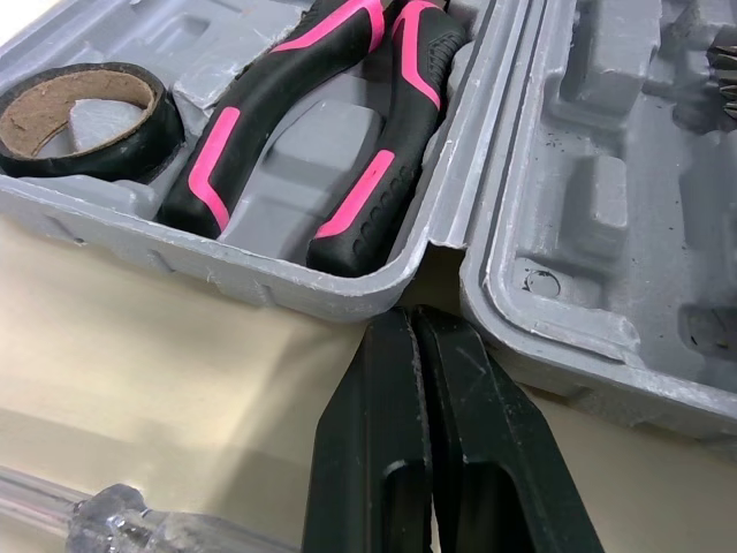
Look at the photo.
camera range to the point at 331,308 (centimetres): 9
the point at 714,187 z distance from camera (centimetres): 11
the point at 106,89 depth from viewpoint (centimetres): 11
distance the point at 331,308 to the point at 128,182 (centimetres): 5
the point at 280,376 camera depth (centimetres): 9
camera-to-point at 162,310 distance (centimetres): 10
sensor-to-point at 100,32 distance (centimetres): 13
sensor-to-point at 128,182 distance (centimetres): 10
